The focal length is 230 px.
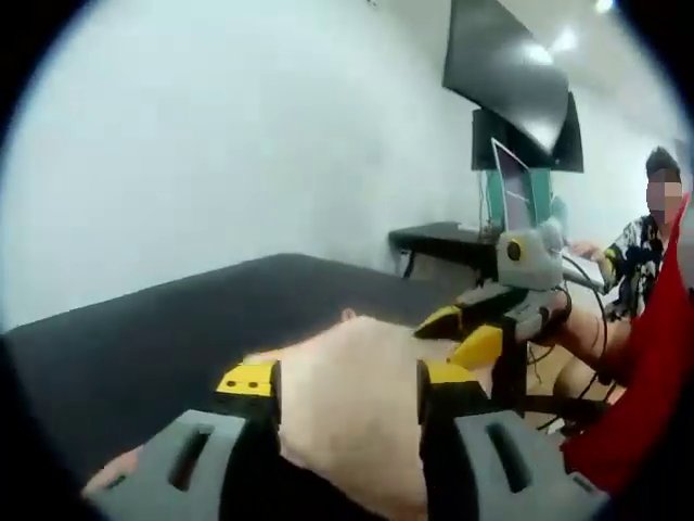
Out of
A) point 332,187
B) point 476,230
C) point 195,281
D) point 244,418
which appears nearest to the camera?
point 244,418

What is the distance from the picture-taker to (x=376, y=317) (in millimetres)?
345

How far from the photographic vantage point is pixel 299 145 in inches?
27.91

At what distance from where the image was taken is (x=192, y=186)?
46.4cm

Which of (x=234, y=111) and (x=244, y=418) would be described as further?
(x=234, y=111)

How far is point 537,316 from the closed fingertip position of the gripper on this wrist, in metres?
0.17

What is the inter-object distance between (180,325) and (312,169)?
2.188ft

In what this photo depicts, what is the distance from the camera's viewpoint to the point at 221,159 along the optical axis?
0.51 m

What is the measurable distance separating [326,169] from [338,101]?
317mm

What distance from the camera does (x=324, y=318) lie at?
34.2 centimetres

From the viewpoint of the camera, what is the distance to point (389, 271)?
132.6 cm

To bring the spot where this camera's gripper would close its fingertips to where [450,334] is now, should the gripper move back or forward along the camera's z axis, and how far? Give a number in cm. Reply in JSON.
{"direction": "forward", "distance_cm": 10.2}

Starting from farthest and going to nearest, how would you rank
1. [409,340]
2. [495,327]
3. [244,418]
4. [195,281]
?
[195,281], [409,340], [495,327], [244,418]

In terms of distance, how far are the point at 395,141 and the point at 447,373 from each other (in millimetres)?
1279

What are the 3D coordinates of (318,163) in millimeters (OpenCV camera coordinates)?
(-128, -355, 786)

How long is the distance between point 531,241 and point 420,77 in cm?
171.2

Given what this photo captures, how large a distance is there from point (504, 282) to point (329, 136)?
80.5cm

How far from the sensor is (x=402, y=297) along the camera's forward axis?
0.42m

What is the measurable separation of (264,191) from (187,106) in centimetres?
36.6

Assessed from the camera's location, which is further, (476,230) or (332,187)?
(476,230)

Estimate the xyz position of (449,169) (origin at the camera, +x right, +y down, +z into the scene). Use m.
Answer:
(0.849, -0.794, 1.791)

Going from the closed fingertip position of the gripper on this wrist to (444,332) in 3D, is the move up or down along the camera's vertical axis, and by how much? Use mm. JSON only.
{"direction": "down", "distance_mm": 28}

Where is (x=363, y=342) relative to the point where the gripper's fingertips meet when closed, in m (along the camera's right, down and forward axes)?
(0.014, 0.035, 0.104)

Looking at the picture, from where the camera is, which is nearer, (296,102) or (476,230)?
(296,102)

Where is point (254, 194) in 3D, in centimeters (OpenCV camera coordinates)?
(-29.6, -19.5, 62.4)

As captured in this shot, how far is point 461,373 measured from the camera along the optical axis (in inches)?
3.55

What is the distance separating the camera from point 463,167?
6.812 ft
